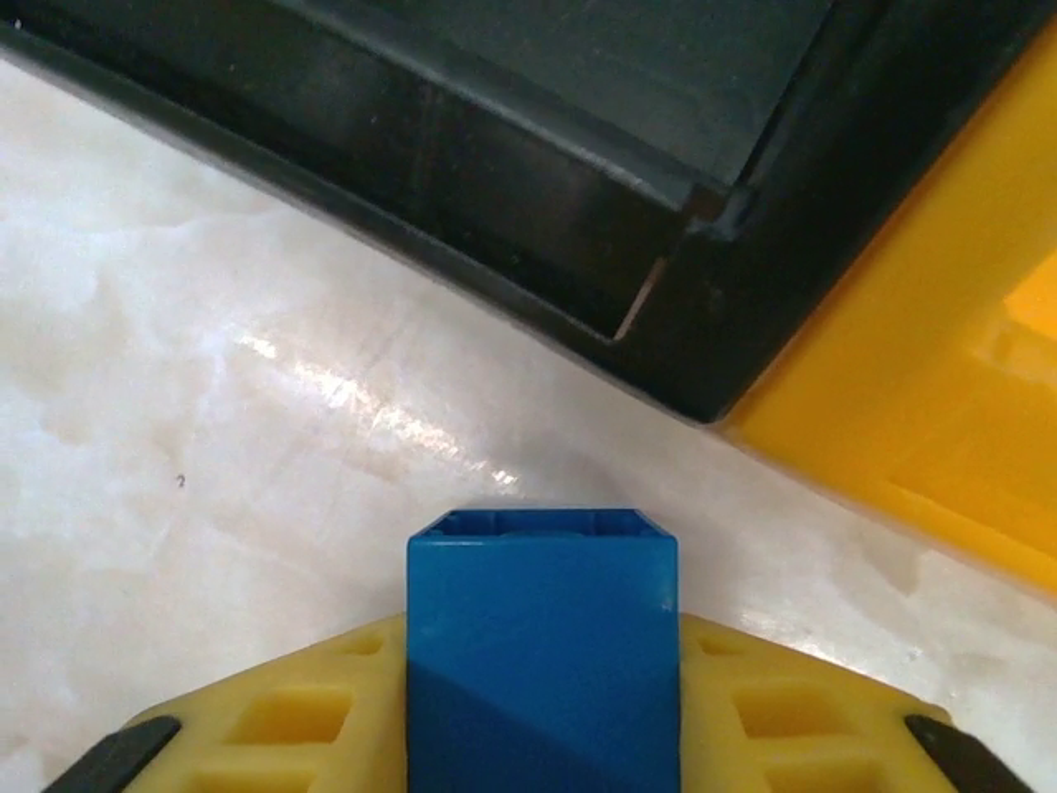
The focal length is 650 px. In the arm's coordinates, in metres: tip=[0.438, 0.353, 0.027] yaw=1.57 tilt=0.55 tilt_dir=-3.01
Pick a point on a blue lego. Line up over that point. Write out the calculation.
Blue lego: pixel (542, 612)
Where the gripper would land: (533, 649)
Gap right in the picture ≈ 0.002 m
Gap up in the picture ≈ 0.010 m
Picture right, in the arm's axes = (cos(yaw), sin(yaw)) = (cos(1.57), sin(1.57)) = (0.001, 1.000)
Picture up, in the arm's axes = (-sin(yaw), cos(yaw)) = (-1.000, 0.001)
Move = gap right * picture right + gap up * picture up = 0.002 * (0.001, 1.000) + 0.010 * (-1.000, 0.001) = (-0.010, 0.002) m
New position = tip + move = (0.438, 0.353) + (-0.010, 0.002) = (0.428, 0.355) m
Length of the move = sqrt((-0.010)^2 + 0.002^2) = 0.010 m
Already lined up (within 0.02 m)? 0.010 < 0.02, so yes
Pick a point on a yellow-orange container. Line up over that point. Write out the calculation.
Yellow-orange container: pixel (925, 380)
Where the gripper would land: (533, 649)
Gap right in the picture ≈ 0.039 m
Gap up in the picture ≈ 0.034 m
Picture right, in the arm's axes = (cos(yaw), sin(yaw)) = (cos(1.57), sin(1.57)) = (0.001, 1.000)
Picture up, in the arm's axes = (-sin(yaw), cos(yaw)) = (-1.000, 0.001)
Move = gap right * picture right + gap up * picture up = 0.039 * (0.001, 1.000) + 0.034 * (-1.000, 0.001) = (-0.034, 0.039) m
New position = tip + move = (0.438, 0.353) + (-0.034, 0.039) = (0.404, 0.392) m
Length of the move = sqrt((-0.034)^2 + 0.039^2) = 0.052 m
Already lined up (within 0.02 m)? 0.052 >= 0.02, so no
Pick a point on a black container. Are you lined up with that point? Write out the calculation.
Black container: pixel (496, 182)
Where the gripper would land: (533, 649)
Gap right in the picture ≈ -0.002 m
Gap up in the picture ≈ 0.057 m
Picture right, in the arm's axes = (cos(yaw), sin(yaw)) = (cos(1.57), sin(1.57)) = (0.001, 1.000)
Picture up, in the arm's axes = (-sin(yaw), cos(yaw)) = (-1.000, 0.001)
Move = gap right * picture right + gap up * picture up = -0.002 * (0.001, 1.000) + 0.057 * (-1.000, 0.001) = (-0.057, -0.002) m
New position = tip + move = (0.438, 0.353) + (-0.057, -0.002) = (0.381, 0.351) m
Length of the move = sqrt((-0.057)^2 + (-0.002)^2) = 0.057 m
Lined up (within 0.02 m)? 0.057 >= 0.02, so no
